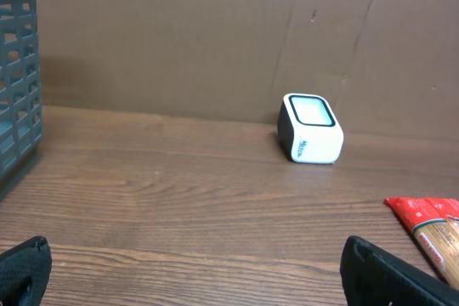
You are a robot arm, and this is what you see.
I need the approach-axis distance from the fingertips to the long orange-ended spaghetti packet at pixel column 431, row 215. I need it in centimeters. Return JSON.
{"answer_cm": 20.4}
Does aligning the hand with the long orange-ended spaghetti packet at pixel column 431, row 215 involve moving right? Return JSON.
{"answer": true}
